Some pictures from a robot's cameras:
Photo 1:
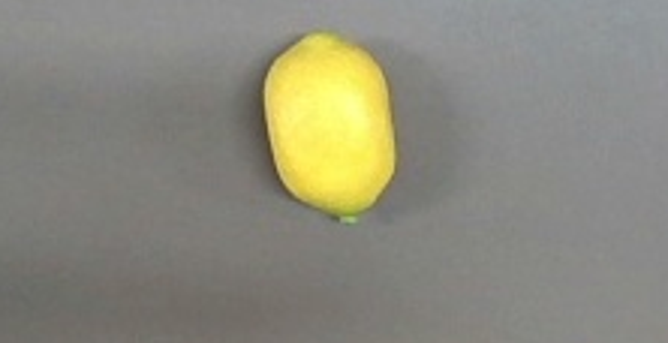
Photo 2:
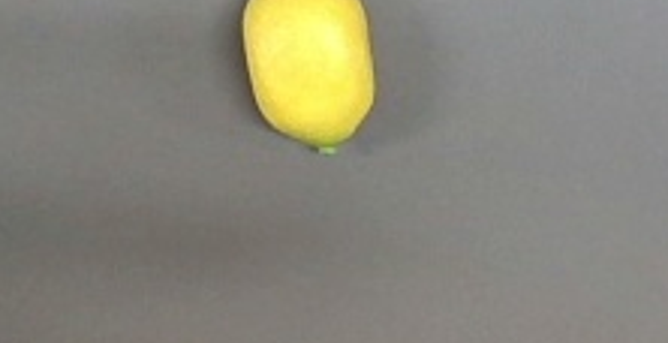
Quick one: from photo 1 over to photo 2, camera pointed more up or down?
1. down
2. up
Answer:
1
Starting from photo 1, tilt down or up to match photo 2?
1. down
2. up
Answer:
1
